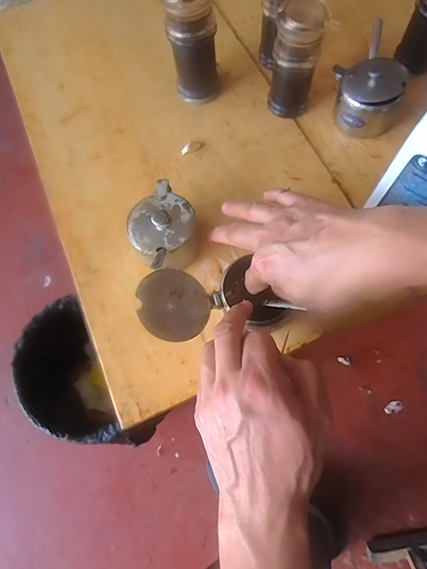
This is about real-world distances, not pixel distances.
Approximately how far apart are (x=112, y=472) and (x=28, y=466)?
182 mm

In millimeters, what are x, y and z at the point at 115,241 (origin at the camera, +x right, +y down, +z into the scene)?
(-115, -51, 440)

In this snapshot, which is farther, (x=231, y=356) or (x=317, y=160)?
(x=317, y=160)

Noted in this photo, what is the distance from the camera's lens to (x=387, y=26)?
1.869 ft

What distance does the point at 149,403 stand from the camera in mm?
377

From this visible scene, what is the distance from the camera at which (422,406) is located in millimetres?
777

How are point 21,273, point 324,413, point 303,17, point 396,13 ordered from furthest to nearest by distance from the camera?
point 21,273 > point 396,13 > point 303,17 > point 324,413

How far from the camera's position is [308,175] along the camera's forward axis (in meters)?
0.459

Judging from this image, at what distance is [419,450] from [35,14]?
1.038 metres

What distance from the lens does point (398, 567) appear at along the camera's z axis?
68.0 centimetres

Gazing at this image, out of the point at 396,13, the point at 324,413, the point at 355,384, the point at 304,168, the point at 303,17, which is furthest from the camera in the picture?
the point at 355,384

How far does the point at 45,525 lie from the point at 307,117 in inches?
34.64

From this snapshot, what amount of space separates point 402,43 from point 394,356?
589 mm

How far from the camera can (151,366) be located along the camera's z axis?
39.0cm

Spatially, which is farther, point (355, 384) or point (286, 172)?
point (355, 384)

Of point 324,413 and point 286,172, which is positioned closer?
point 324,413

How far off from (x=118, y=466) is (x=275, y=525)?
0.622m

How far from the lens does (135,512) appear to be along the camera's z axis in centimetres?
73.5

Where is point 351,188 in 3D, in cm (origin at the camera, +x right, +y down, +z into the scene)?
(16.6, -11.5, 45.0)

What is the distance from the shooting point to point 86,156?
0.487 m

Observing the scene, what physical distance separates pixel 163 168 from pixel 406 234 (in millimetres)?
320

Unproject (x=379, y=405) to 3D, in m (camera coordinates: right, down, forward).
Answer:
(0.349, 0.254, 0.788)

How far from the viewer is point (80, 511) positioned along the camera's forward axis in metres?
0.751
